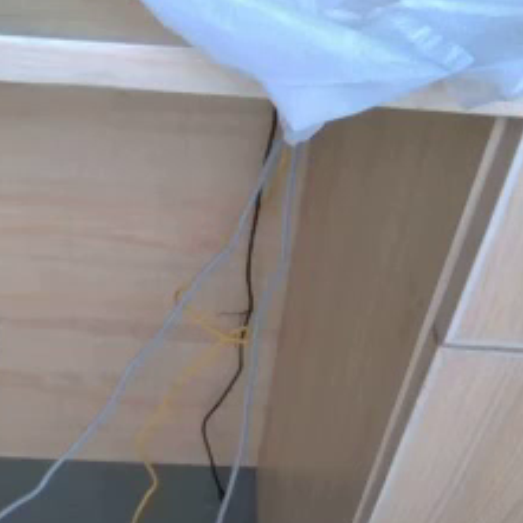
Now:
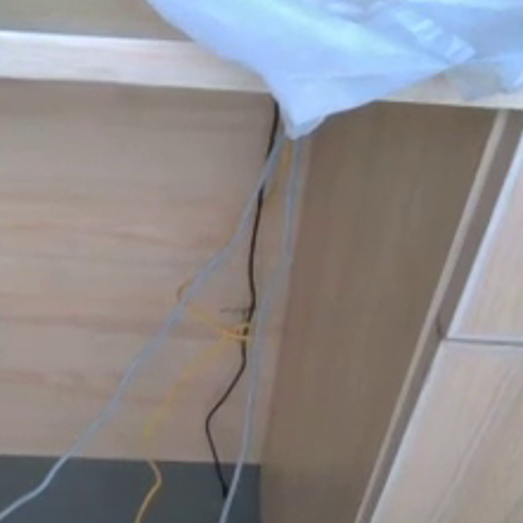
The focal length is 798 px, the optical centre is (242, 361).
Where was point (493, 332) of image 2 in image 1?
[490, 338]
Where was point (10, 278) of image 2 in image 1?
[7, 279]
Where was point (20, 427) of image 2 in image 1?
[16, 429]
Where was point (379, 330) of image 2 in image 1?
[376, 334]
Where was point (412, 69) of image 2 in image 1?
[411, 77]
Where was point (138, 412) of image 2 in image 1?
[134, 415]
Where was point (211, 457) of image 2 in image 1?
[207, 460]
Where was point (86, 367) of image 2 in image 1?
[82, 370]
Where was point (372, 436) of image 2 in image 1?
[369, 441]
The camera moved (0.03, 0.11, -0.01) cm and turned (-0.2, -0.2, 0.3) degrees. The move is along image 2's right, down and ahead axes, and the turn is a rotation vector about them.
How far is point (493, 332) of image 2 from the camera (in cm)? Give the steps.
Match in image 1: (490, 338)
Lens distortion: small
With the camera's turn undone = (490, 338) rotated by (0.2, 0.2, -0.3) degrees = (493, 334)
Parallax in y = 334 - 332 = 2 px, too small to triangulate
Depth by eye ≈ 38.8 cm
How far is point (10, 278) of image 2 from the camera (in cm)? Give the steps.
Match in image 1: (7, 279)
Lens distortion: small
With the camera's turn undone = (7, 279) rotated by (0.2, 0.2, -0.3) degrees = (10, 277)
Parallax in y = 277 - 278 = -1 px, too small to triangulate
Depth by eye ≈ 100.5 cm
